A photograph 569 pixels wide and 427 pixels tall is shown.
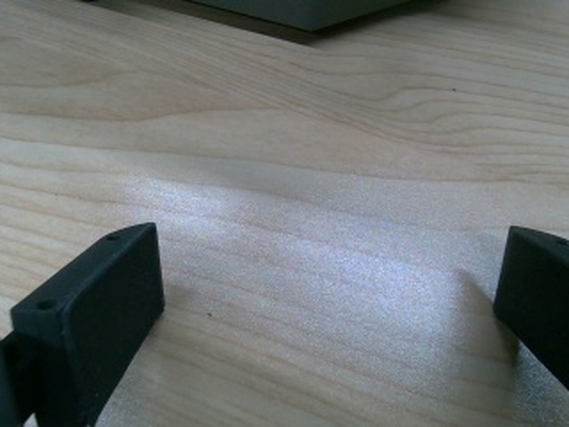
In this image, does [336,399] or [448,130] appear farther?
[448,130]

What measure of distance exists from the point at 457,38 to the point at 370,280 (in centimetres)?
14.8

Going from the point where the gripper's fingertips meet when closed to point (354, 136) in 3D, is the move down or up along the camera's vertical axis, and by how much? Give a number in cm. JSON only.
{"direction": "up", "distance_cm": 3.9}

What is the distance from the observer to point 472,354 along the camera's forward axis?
115 mm

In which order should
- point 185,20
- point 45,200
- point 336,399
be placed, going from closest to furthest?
1. point 336,399
2. point 45,200
3. point 185,20

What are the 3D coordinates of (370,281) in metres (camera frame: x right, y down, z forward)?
(0.029, 0.023, 0.129)

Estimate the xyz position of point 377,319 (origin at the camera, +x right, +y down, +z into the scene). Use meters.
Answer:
(0.030, 0.034, 0.122)

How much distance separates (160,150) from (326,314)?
0.318ft

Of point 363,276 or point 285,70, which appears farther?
point 285,70

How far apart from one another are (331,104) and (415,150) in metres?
0.043

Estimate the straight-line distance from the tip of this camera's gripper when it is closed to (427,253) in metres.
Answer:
0.045

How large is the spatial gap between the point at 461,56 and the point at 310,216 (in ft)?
0.401

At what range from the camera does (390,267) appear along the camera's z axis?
0.131 metres

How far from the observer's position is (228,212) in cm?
14.5

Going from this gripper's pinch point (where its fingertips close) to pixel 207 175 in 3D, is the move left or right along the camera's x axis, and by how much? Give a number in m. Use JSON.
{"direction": "left", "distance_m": 0.042}

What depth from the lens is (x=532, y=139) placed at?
0.524 ft

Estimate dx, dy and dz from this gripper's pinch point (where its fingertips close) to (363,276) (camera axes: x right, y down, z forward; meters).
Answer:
(0.015, 0.015, 0.018)

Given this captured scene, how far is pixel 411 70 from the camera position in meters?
0.186

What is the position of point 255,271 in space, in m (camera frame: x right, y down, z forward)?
(-0.010, 0.020, 0.132)

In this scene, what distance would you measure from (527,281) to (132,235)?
8.9 centimetres

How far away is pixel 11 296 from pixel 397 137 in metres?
0.154

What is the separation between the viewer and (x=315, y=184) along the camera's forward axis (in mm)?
151

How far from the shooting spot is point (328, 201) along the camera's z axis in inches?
5.76

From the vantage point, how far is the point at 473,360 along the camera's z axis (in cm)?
11.4

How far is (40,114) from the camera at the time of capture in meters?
0.180

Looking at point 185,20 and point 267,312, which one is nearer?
point 267,312

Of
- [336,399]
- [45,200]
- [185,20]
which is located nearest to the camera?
[336,399]
